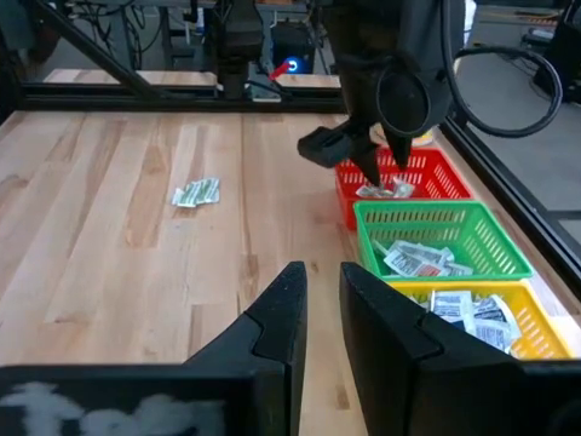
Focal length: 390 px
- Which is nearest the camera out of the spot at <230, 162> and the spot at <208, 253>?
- the spot at <208, 253>
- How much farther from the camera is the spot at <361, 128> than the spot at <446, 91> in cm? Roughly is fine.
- 6 cm
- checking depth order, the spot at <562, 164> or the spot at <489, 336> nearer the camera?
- the spot at <489, 336>
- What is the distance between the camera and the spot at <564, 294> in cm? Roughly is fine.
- 42 cm
